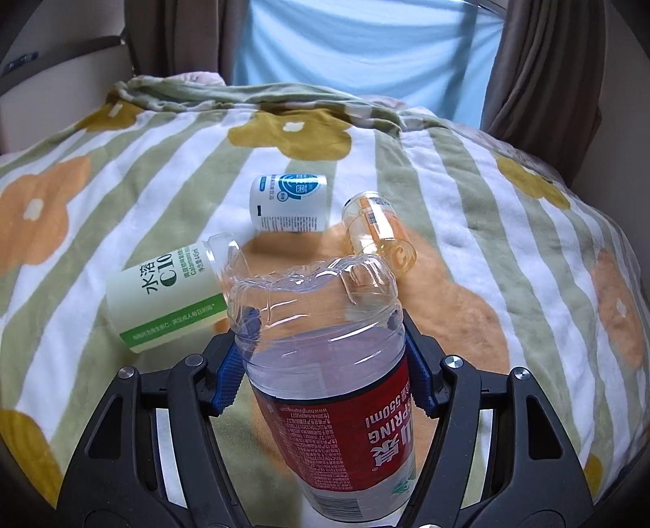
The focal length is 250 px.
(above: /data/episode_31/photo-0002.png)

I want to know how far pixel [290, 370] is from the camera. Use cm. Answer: about 7.1 centimetres
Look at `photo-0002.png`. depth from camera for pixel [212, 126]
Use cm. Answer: about 44.0 centimetres
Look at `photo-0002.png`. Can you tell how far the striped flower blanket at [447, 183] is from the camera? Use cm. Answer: about 37.4 centimetres
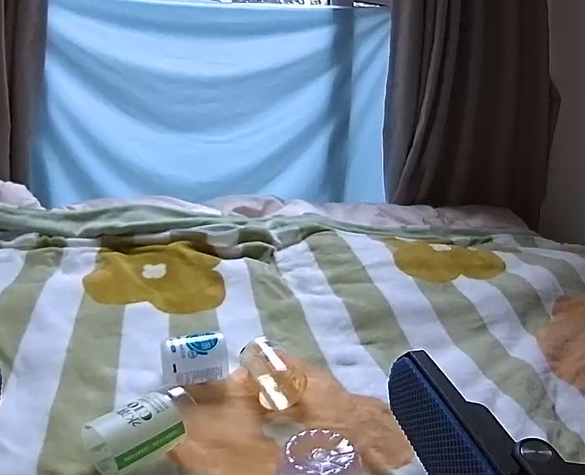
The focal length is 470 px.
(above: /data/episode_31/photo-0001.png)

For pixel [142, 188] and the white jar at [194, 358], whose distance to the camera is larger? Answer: pixel [142, 188]
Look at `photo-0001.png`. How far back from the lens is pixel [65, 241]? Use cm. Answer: about 82.7 centimetres
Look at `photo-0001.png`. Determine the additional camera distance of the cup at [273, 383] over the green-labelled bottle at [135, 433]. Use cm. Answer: about 14.4 centimetres
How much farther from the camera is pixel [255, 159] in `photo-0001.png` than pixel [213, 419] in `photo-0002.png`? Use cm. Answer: 126.2 centimetres
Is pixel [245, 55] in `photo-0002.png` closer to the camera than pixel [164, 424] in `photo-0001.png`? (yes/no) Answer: no
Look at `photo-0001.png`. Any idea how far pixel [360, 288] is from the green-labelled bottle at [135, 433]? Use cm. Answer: about 49.1 centimetres
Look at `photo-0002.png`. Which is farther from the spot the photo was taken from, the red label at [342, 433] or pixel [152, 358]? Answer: pixel [152, 358]
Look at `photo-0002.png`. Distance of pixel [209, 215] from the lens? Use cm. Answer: about 27.8 centimetres
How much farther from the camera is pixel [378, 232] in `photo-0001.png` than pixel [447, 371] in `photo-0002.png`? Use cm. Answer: 99.5 centimetres
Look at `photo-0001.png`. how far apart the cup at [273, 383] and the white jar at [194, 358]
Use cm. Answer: about 9.7 centimetres
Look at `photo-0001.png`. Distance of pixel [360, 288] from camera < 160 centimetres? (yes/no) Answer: yes
